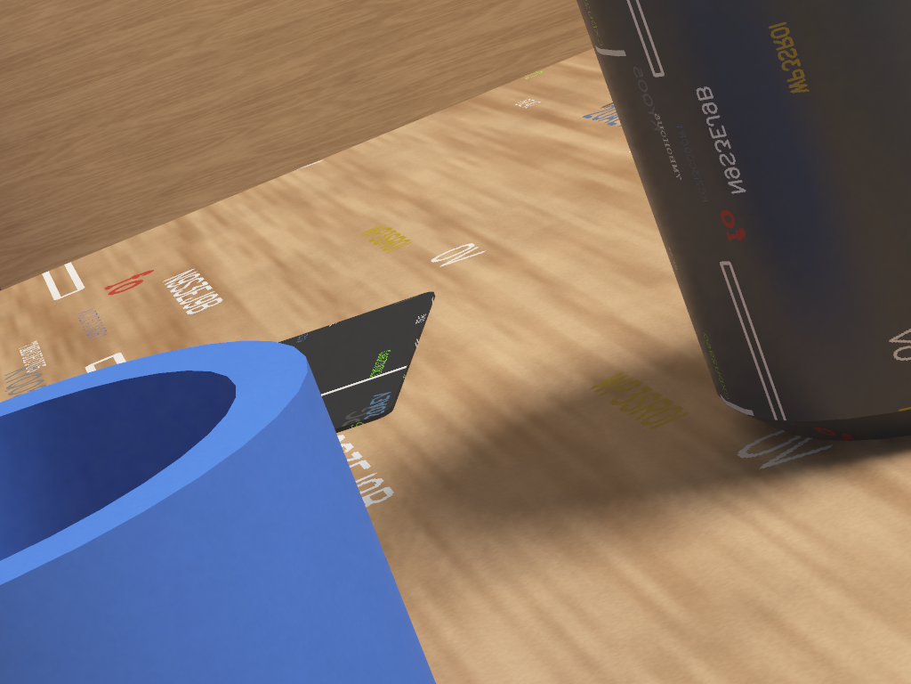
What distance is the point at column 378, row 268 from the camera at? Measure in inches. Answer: 23.5
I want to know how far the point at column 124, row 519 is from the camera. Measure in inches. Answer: 10.8
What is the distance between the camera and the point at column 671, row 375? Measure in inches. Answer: 16.8
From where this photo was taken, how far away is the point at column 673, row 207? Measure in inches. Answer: 14.3
